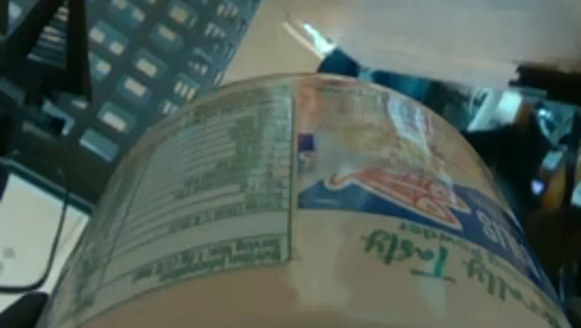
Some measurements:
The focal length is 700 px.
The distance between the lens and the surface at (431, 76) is 74.7 cm.
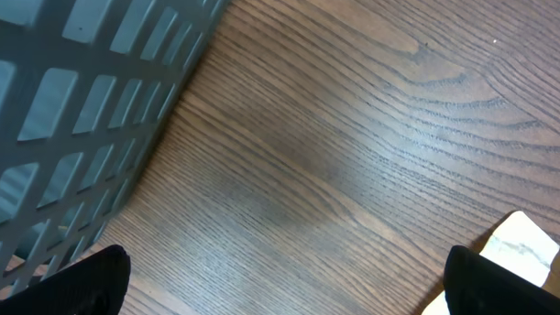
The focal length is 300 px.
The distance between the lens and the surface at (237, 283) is 25.2 cm.
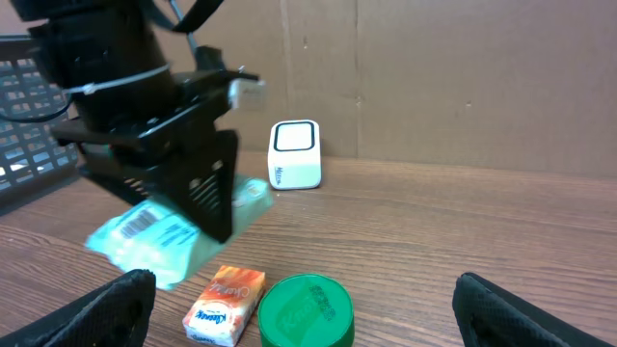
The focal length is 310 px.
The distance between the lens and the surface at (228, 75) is 21.9 cm.
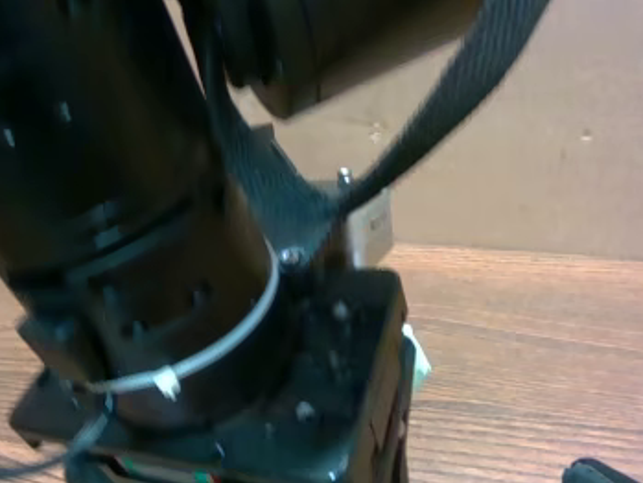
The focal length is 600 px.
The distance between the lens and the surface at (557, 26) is 52.9 cm.
